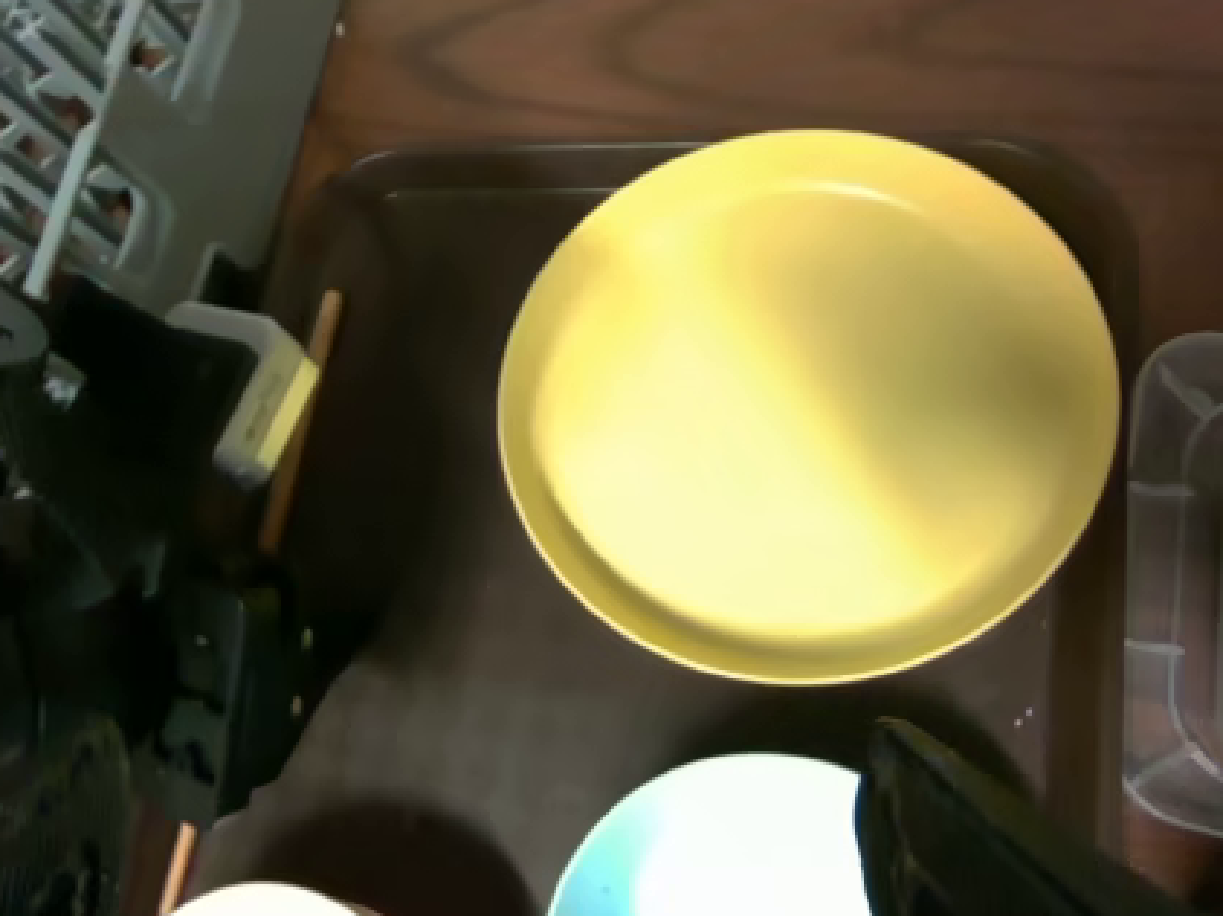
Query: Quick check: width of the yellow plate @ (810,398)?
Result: 18.5 cm
